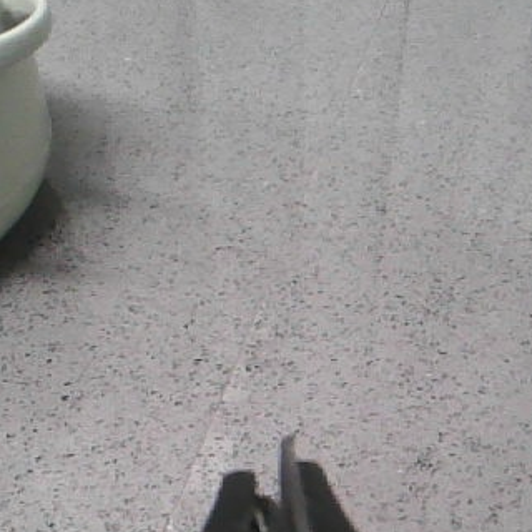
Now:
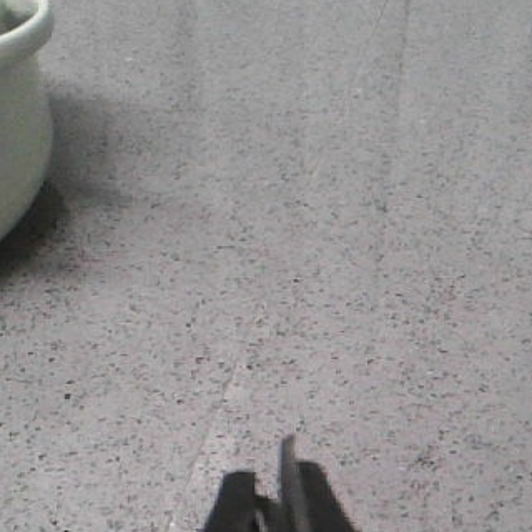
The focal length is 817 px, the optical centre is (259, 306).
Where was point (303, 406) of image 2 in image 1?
[301, 408]
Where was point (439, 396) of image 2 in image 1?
[438, 398]
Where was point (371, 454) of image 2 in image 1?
[370, 456]
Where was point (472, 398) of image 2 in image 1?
[472, 400]
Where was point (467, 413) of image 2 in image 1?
[467, 415]
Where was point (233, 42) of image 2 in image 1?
[232, 42]
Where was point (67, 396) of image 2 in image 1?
[64, 398]
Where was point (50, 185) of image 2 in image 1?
[48, 186]
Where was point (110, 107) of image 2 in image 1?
[109, 107]
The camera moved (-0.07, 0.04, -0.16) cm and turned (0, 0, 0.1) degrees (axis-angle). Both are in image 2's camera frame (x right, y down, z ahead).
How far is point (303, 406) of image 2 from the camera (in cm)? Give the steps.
In image 1: (301, 408)
Lens distortion: small
Without the rotation = (301, 408) rotated by (0, 0, -0.1) degrees = (301, 408)
Shift in x = 301 - 303 = -2 px, too small to triangulate
Estimated depth ≈ 33.0 cm
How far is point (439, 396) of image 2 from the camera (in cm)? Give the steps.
In image 1: (438, 398)
Lens distortion: small
Without the rotation = (438, 398) rotated by (0, 0, -0.1) degrees = (438, 398)
Shift in y = 398 - 396 = 2 px, too small to triangulate
Estimated depth ≈ 33.4 cm
